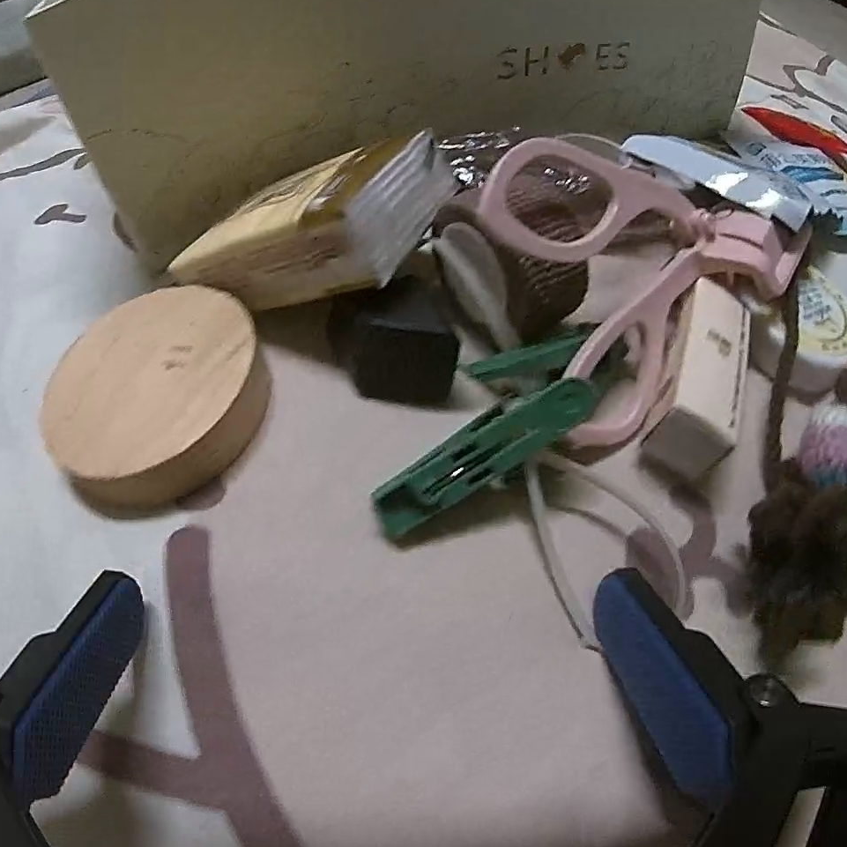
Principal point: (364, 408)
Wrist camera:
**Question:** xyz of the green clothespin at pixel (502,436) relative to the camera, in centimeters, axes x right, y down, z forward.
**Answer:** 2.8, 0.3, 10.8

